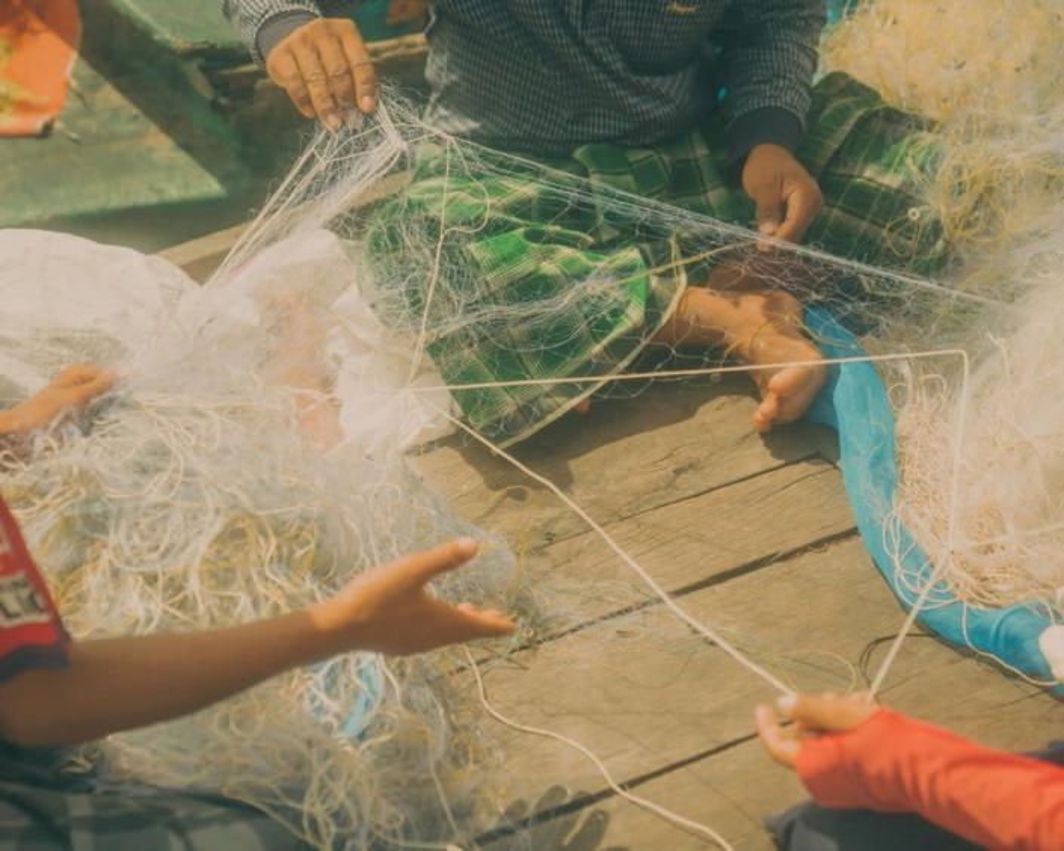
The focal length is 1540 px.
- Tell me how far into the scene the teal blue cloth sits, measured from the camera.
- 5.1 feet.
